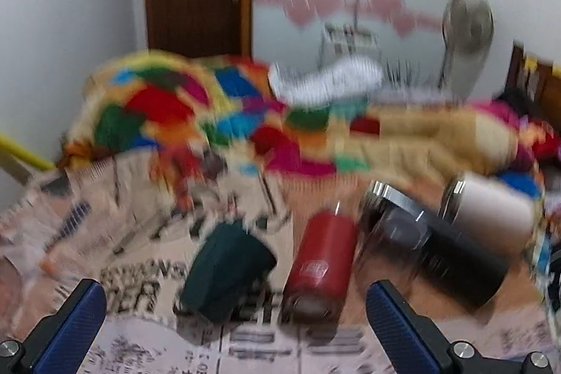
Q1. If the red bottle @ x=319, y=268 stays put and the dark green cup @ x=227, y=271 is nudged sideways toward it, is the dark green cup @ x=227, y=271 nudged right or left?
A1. right

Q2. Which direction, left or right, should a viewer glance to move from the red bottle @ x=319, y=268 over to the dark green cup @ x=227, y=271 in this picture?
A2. left

